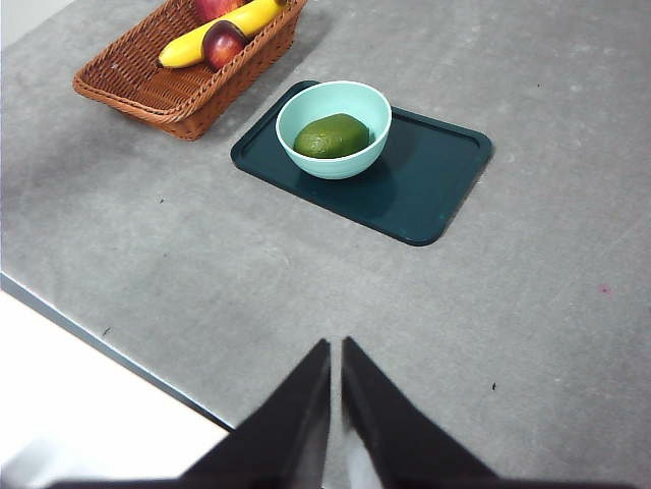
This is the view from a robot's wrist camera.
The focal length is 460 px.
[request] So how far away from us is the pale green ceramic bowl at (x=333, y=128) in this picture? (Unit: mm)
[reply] Approx. 473 mm.
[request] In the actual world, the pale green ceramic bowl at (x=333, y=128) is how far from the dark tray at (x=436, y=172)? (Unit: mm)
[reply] Approx. 120 mm.
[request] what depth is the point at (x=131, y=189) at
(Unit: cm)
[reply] Approx. 53.4 cm.
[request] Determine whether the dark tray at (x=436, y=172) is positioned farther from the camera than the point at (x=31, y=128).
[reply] Nope.
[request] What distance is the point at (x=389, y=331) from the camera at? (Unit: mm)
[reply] Approx. 398 mm.
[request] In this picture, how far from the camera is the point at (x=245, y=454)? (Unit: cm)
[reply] Approx. 7.2 cm.
